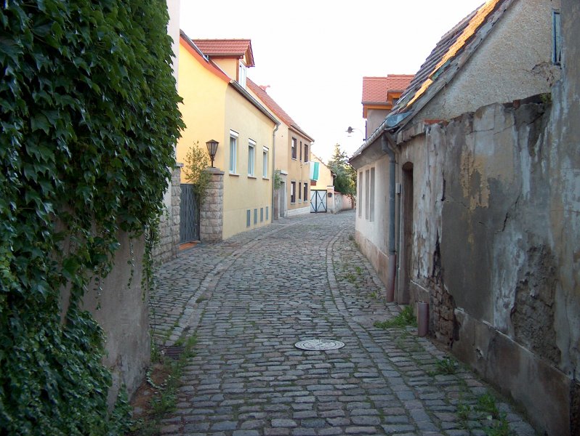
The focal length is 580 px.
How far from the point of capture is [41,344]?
3.10 metres

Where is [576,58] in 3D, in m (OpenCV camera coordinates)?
(1.98, -1.10, 4.04)

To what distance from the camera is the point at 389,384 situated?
18.8 feet

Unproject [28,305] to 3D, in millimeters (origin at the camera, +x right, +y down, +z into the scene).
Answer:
(-1328, 445, 2965)

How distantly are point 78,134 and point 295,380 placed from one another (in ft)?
11.2

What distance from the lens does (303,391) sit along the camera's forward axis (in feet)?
18.1

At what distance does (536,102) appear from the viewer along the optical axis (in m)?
4.72

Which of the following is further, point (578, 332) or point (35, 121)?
point (578, 332)

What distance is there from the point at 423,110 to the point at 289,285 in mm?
4380

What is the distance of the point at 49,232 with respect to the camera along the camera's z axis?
120 inches

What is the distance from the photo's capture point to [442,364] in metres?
6.11

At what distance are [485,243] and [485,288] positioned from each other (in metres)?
0.43

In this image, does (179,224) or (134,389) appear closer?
(134,389)

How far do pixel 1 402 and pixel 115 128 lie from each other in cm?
195

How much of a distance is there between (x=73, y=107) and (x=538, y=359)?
12.4 ft

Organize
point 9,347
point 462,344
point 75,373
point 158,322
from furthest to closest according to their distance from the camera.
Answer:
point 158,322
point 462,344
point 75,373
point 9,347

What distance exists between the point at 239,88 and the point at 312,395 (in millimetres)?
17225

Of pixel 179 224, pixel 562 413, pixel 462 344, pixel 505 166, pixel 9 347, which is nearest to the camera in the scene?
pixel 9 347

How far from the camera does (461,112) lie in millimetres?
9445

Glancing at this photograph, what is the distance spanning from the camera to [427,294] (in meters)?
7.75

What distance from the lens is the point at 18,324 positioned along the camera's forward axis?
2.83 metres

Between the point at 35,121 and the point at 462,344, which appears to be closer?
the point at 35,121

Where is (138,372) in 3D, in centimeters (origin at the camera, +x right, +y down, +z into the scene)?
(-144, 147, 555)
